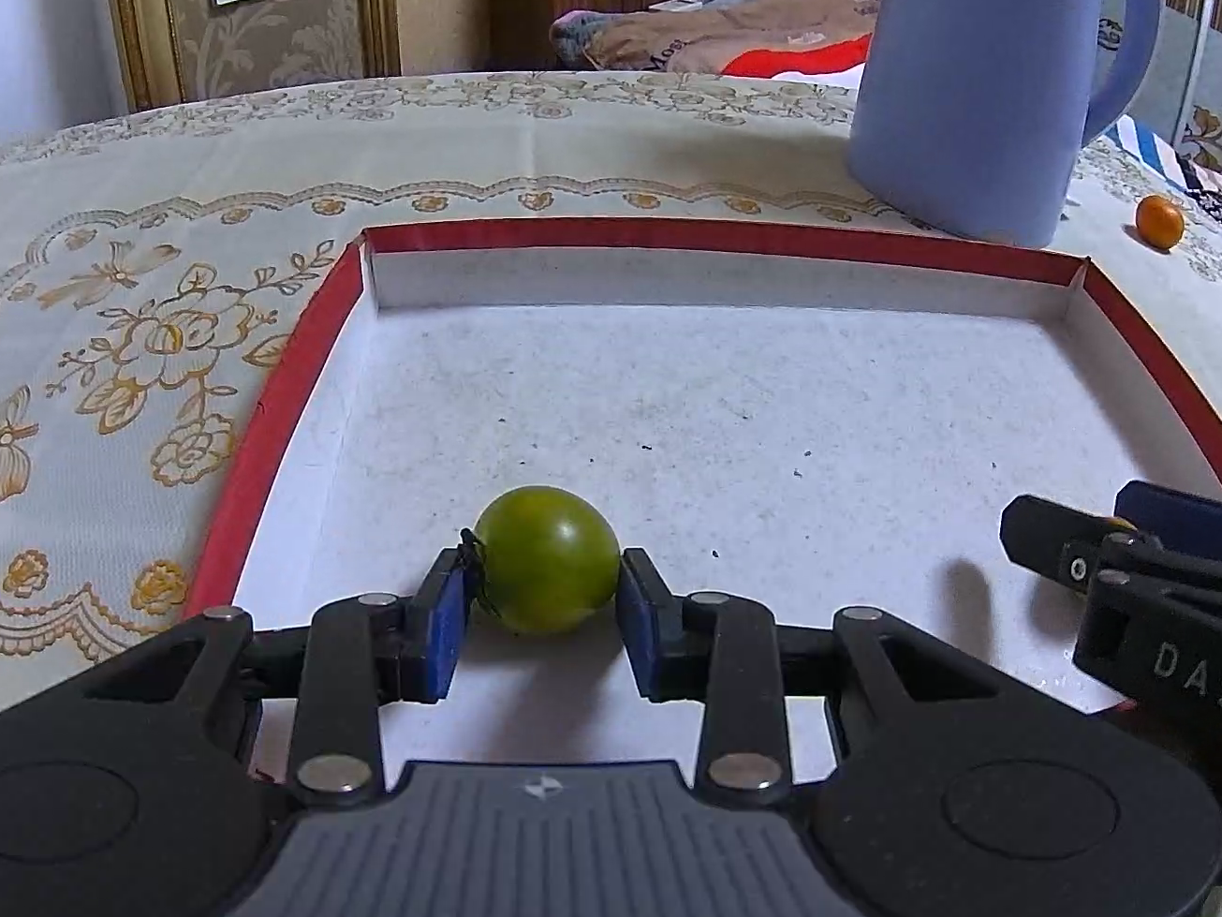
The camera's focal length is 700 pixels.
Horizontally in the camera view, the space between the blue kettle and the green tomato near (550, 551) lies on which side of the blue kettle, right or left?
left
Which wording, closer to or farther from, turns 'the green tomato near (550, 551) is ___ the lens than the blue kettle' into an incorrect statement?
farther from
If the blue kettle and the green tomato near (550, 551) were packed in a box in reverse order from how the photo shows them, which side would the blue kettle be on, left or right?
left
